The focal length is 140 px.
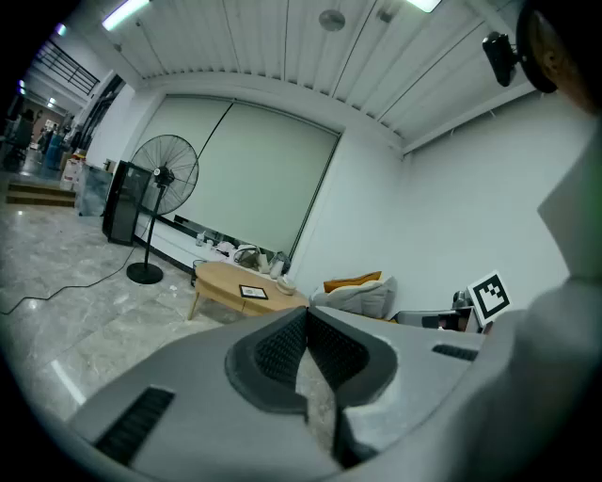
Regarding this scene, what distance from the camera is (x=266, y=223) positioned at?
5.872ft

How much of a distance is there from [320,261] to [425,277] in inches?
43.63

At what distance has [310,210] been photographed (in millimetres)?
1836

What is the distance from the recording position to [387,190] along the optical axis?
1.708 meters

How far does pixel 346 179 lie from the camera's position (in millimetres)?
1625

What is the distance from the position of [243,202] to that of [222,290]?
1194 millimetres

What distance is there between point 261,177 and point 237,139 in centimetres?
67.5

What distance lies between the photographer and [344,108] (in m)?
1.502

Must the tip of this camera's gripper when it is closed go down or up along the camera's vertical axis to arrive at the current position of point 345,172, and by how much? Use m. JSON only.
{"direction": "up", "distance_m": 0.866}

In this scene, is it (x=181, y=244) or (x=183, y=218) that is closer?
(x=181, y=244)

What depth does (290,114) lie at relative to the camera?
1.649 meters

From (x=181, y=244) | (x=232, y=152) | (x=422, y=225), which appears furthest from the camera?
(x=232, y=152)

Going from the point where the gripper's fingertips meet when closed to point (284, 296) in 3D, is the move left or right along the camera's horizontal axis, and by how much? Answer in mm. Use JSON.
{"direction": "left", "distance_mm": 161}

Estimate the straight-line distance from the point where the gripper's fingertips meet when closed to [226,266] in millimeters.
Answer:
1346

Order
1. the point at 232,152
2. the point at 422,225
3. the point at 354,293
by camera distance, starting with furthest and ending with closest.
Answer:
the point at 232,152, the point at 422,225, the point at 354,293

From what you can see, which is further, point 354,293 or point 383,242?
point 383,242

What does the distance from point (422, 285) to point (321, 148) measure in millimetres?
2035

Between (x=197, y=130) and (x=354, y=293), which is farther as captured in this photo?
(x=197, y=130)

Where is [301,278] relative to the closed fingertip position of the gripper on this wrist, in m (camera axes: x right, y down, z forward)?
(-0.021, 0.416, 1.532)

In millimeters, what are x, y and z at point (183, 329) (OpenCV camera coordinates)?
(-888, 685, 767)

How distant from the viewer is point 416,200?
1382 millimetres

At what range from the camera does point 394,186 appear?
1.720 m

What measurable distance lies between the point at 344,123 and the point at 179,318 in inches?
108.56

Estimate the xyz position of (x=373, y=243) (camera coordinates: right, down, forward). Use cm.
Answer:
(92.5, 6.2, 172.9)

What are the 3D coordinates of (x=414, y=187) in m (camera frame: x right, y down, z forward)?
(1.388, -0.632, 1.442)

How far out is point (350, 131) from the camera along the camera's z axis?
5.213 feet

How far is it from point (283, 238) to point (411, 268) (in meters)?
1.523
